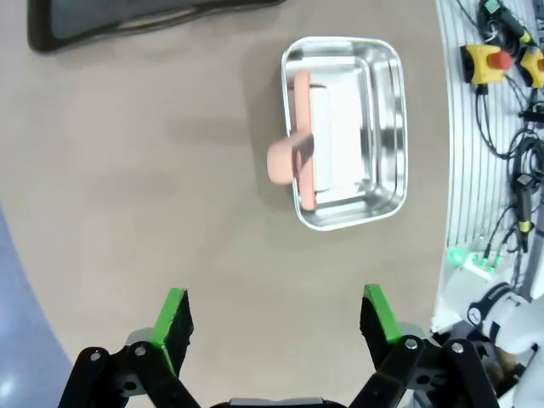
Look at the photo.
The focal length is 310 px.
Point x=291, y=378 is it farther from camera than point x=396, y=155? Yes or no?
Yes
How much farther from the camera is point x=187, y=284 than point x=298, y=110? Tell me briefly.
Something like 9.5cm.
Depth to point x=46, y=183, please. Tell me briefly.
The camera is 29.0cm from point x=46, y=183.
